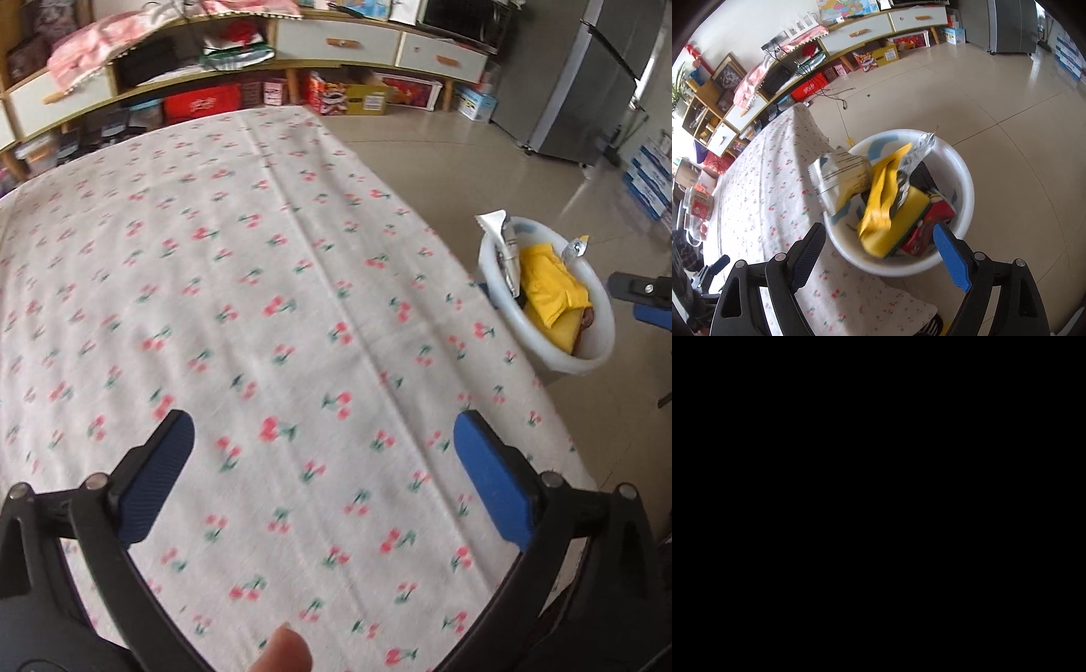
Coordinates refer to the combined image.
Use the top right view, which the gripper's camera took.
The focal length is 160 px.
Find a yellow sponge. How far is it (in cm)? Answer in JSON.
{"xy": [905, 214], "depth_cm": 16.5}
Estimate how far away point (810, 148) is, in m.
0.329
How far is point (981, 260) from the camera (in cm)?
6.3
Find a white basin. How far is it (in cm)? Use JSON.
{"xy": [962, 181], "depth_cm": 17.2}
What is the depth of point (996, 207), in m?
0.403
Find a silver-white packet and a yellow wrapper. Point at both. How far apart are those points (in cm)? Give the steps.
Silver-white packet: at (840, 179), depth: about 19.9 cm
Yellow wrapper: at (881, 194), depth: about 18.2 cm
Offset in the image plane: about 5.6 cm
Depth offset = 19.9 - 18.2 = 1.7 cm
Straight-line distance = sqrt(offset in the image plane^2 + depth offset^2) = sqrt(5.6^2 + 1.7^2) = 5.9 cm
